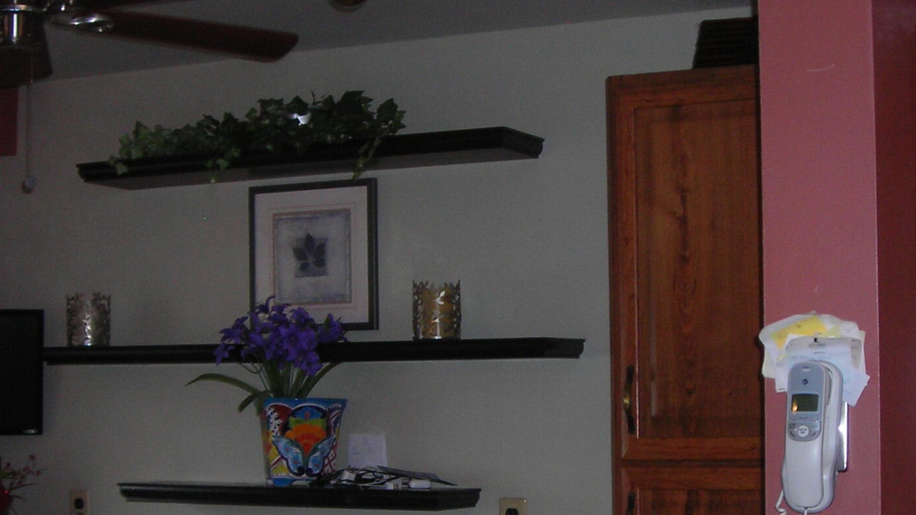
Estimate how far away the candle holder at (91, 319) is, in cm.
510.4
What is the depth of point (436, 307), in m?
4.540
